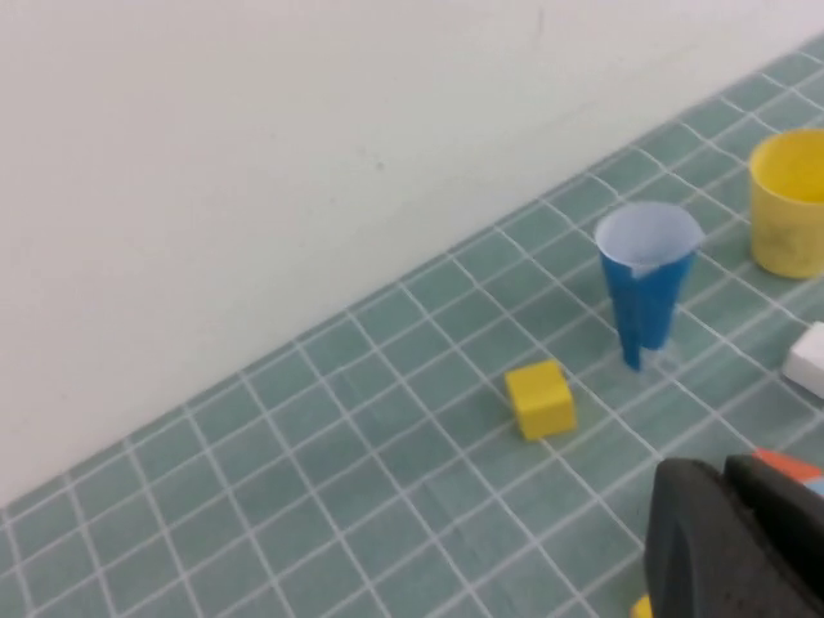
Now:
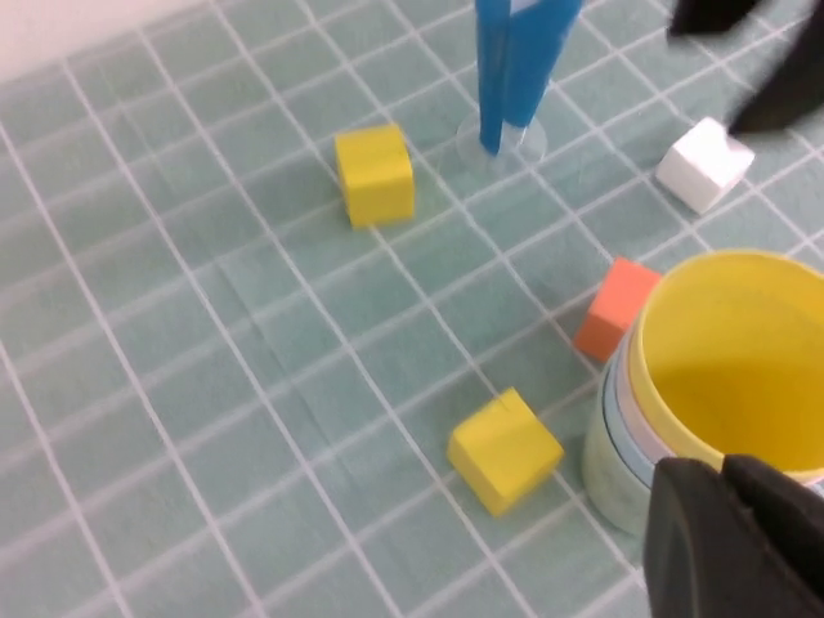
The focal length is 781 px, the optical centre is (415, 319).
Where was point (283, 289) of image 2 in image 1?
[477, 497]
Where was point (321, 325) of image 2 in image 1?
[513, 526]
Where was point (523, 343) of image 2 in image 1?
hidden
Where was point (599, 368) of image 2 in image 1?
hidden
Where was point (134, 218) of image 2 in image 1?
[354, 449]
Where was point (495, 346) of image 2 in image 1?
hidden
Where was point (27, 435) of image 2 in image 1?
out of view
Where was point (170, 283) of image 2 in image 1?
[388, 501]
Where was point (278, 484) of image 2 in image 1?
out of view
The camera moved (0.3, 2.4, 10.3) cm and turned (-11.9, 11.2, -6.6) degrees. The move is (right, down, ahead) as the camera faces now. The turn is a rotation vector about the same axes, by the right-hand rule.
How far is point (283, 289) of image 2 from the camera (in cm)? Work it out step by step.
In image 1: (477, 497)
Lens distortion: small
With the camera's turn undone = (477, 497) rotated by (11.9, -11.2, 6.6) degrees = (313, 329)
Shift in y = 329 - 289 = 40 px
Pixels from centre = 329 - 319 = 10 px
Depth = (focal length × move down - pixels from centre × move ahead) / shift = (781 × 2.4 - 10 × 10.3) / 40 = (1874.4 - 103) / 40 = 1771.4 / 40 = 44.3 cm
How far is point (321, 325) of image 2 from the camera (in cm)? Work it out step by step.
In image 1: (513, 526)
Lens distortion: small
With the camera's turn undone = (513, 526) rotated by (11.9, -11.2, 6.6) degrees = (344, 359)
Shift in y = 359 - 325 = 34 px
Pixels from centre = 359 - 319 = 40 px
Depth = (focal length × move down - pixels from centre × move ahead) / shift = (781 × 2.4 - 40 × 10.3) / 34 = (1874.4 - 412) / 34 = 1462.4 / 34 = 43.0 cm
